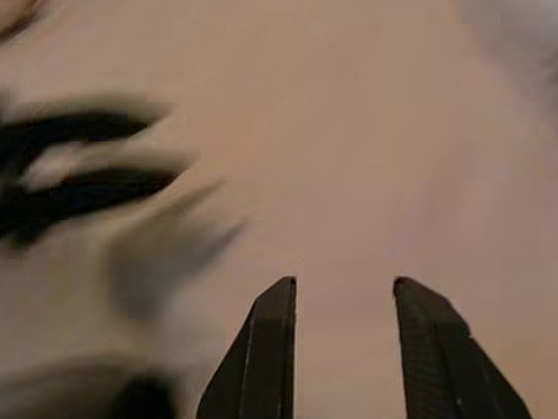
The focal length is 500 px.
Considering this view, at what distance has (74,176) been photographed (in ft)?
0.75

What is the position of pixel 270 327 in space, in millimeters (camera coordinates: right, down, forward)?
(-1, 20, 83)

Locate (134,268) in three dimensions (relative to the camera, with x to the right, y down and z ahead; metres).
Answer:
(-0.086, 0.035, 0.301)

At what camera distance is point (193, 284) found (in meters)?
0.28

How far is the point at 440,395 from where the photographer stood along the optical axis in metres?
0.07

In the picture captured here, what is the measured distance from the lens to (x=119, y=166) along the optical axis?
23.8 cm

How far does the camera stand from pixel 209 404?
73 millimetres

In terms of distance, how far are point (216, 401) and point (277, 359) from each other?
0.01m

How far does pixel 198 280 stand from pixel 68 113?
0.354ft

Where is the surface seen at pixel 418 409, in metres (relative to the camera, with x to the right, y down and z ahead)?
(0.024, 0.035, 0.084)

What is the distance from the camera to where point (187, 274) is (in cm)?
28.5

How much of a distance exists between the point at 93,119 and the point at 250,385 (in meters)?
0.22

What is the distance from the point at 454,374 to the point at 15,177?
0.20 m

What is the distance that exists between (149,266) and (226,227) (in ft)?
0.17

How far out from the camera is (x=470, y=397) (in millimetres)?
69

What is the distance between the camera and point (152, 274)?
0.29 m

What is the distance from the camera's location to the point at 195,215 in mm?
314
